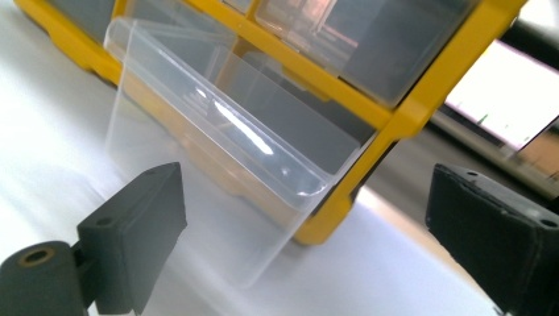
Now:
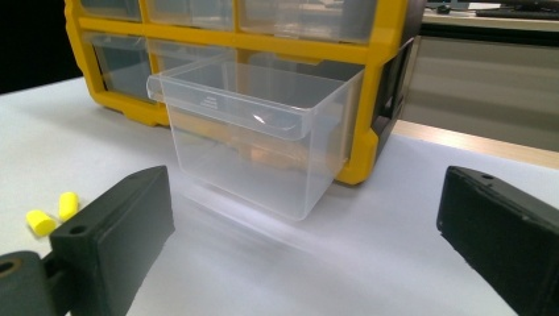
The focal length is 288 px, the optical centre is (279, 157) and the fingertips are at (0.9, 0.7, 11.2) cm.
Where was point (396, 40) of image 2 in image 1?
[424, 122]
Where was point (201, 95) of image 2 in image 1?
[186, 82]
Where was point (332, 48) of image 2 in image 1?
[352, 94]
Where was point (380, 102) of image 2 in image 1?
[367, 169]
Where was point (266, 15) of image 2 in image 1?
[286, 14]
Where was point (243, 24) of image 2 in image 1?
[259, 12]
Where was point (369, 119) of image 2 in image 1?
[354, 186]
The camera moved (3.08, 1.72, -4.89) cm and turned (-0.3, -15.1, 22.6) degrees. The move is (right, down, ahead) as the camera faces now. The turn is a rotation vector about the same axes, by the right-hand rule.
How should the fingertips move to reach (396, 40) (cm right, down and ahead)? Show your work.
Match in image 1: (424, 122)
Lens distortion: small
With the camera's turn undone = (424, 122) rotated by (0.3, 15.1, -22.6) degrees = (503, 34)
Parallax in x = 503 − 396 = 107 px
Pixels from centre = 503 − 279 = 224 px
Depth = (focal length × move right − pixels from centre × move ahead) / parallax = (288 × 3.08 − 224 × (-4.89)) / 107 = (887.04 − (-1095.36)) / 107 = 1982.4 / 107 = 18.5 cm
Right of the camera = (x − centre x) × depth / focal length = (396 − 279) × 18.5 / 288 = 7.5 cm
Down from the camera = (y − centre y) × depth / focal length = (40 − 157) × 18.5 / 288 = -7.5 cm
From the fingertips = (right, down, depth) − fingertips = (7.5, -7.5, 18.5) − (0.9, 0.7, 11.2) = (6.6, -8.2, 7.3) cm
Would the fingertips close on that exact spot? no
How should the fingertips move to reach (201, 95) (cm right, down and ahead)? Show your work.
Match in image 1: (186, 82)
Lens distortion: small
With the camera's turn undone = (186, 82) rotated by (0.3, 15.1, -22.6) degrees = (243, 110)
Parallax in x = 243 − 201 = 42 px
Pixels from centre = 243 − 279 = -36 px
Depth = (focal length × move right − pixels from centre × move ahead) / parallax = (288 × 3.08 − (-36) × (-4.89)) / 42 = (887.04 − 176.04) / 42 = 711 / 42 = 16.9 cm
Right of the camera = (x − centre x) × depth / focal length = (201 − 279) × 16.9 / 288 = -4.6 cm
Down from the camera = (y − centre y) × depth / focal length = (95 − 157) × 16.9 / 288 = -3.6 cm
From the fingertips = (right, down, depth) − fingertips = (-4.6, -3.6, 16.9) − (0.9, 0.7, 11.2) = (-5.5, -4.3, 5.7) cm
Would the fingertips close on that exact spot? no
